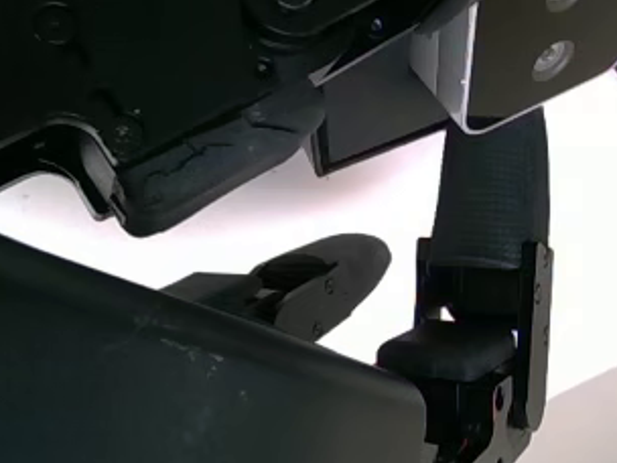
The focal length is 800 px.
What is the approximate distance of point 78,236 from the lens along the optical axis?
0.23 meters

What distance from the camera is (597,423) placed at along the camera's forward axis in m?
0.79

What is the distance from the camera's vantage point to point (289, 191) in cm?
24.9

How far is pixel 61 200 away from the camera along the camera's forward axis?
0.21 meters

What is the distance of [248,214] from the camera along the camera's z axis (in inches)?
9.85

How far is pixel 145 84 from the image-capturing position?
79 millimetres

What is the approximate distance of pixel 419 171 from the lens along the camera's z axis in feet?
0.88
